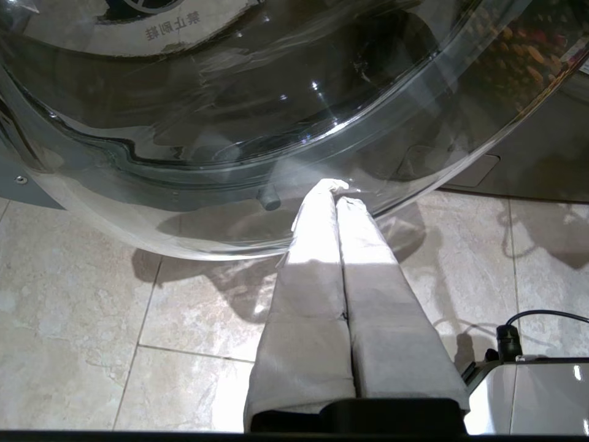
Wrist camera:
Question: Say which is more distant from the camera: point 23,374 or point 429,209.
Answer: Point 429,209

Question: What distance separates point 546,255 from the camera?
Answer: About 30.1 inches

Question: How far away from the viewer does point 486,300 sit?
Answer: About 28.6 inches

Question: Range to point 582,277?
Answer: About 29.3 inches

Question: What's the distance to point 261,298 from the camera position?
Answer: About 28.6 inches

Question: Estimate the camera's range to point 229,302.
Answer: About 28.4 inches

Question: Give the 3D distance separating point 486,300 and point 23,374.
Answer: About 32.4 inches

